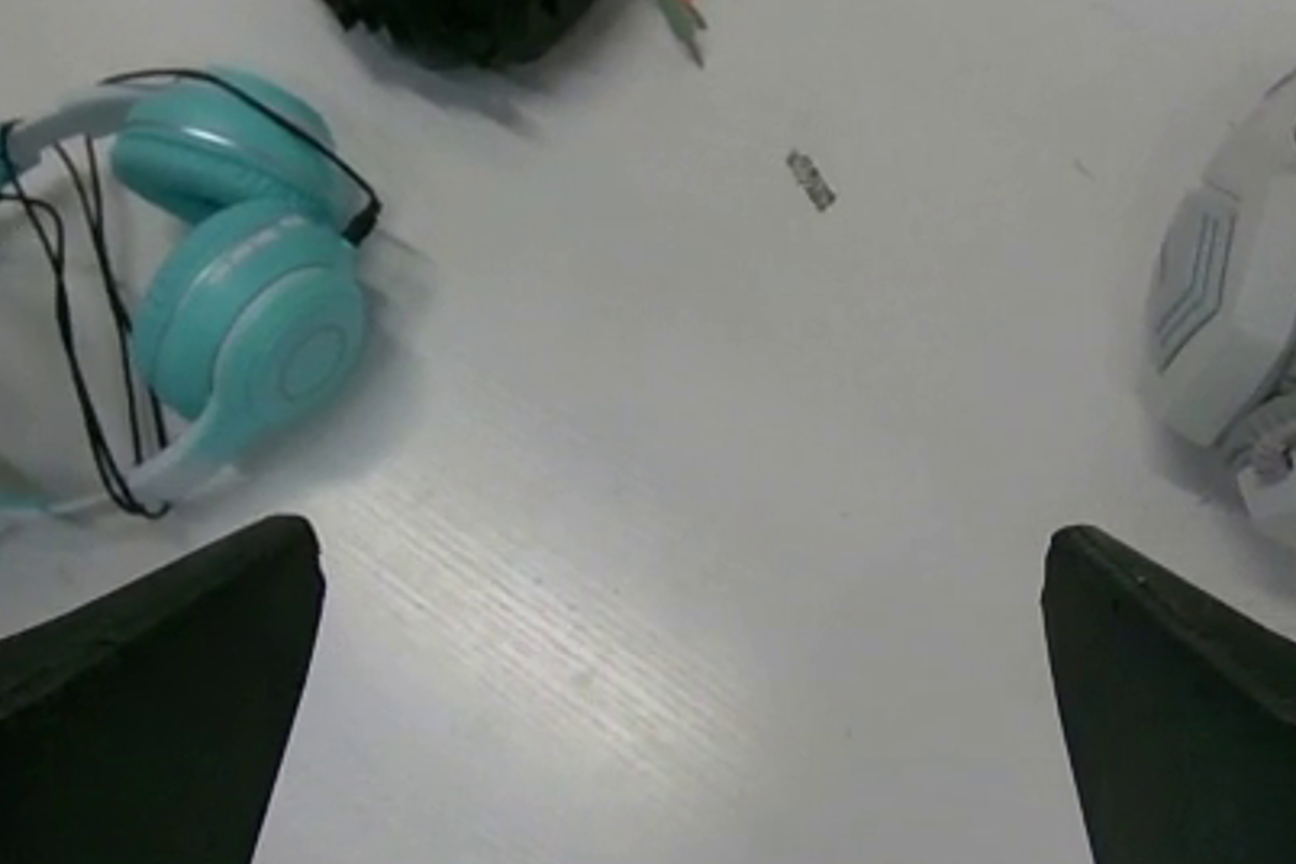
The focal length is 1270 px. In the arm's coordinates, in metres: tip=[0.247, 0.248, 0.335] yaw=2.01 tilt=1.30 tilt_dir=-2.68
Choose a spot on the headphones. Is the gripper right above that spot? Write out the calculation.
Headphones: pixel (198, 285)
Spot straight below the gripper: (772, 821)
Gap right in the image: about -0.197 m
Gap up in the image: about 0.170 m
Image right, in the arm's axes = (cos(yaw), sin(yaw)) = (cos(2.01), sin(2.01)) = (-0.425, 0.905)
Image up, in the arm's axes = (-sin(yaw), cos(yaw)) = (-0.905, -0.425)
Move = gap right * image right + gap up * image up = -0.197 * (-0.425, 0.905) + 0.170 * (-0.905, -0.425) = (-0.070, -0.251) m
Goal = tip + move = (0.247, 0.248) + (-0.070, -0.251) = (0.177, -0.003) m
Distance to move = sqrt((-0.070)^2 + (-0.251)^2) = 0.261 m
Lined up (within 0.02 m)? 0.261 >= 0.02, so no
